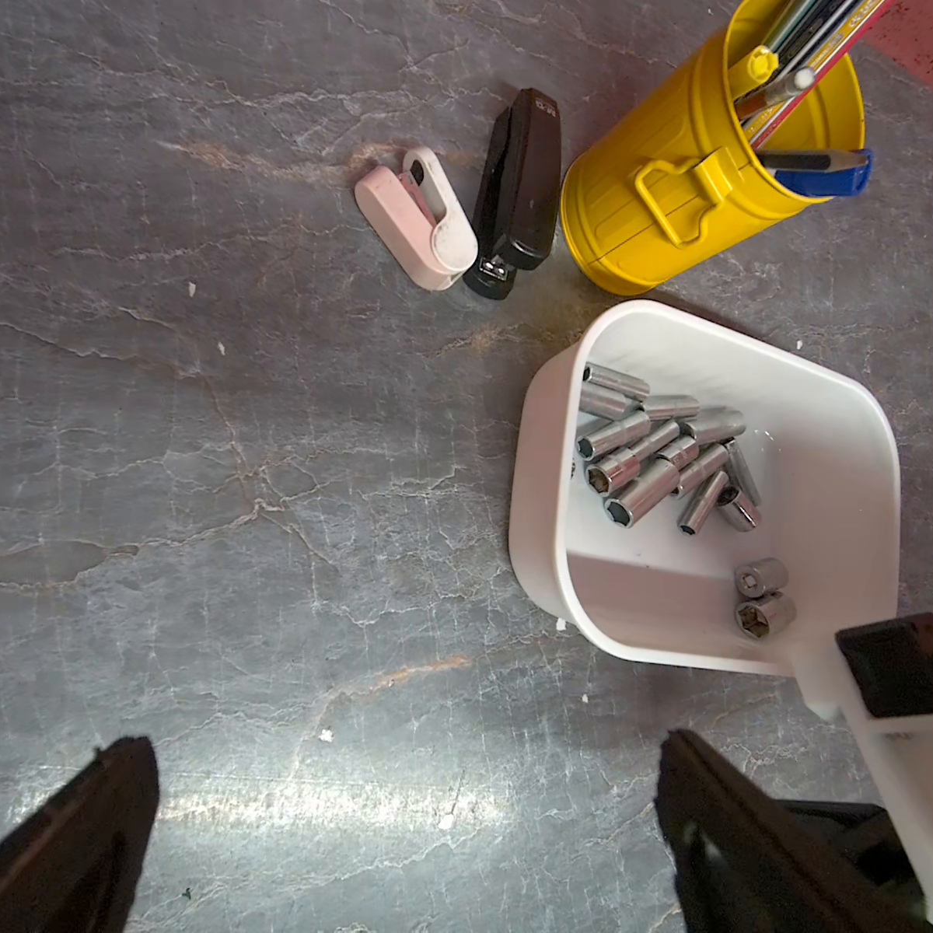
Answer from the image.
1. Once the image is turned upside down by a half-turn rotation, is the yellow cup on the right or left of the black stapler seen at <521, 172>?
Left.
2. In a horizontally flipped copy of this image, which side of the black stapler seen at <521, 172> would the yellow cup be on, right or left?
Left.
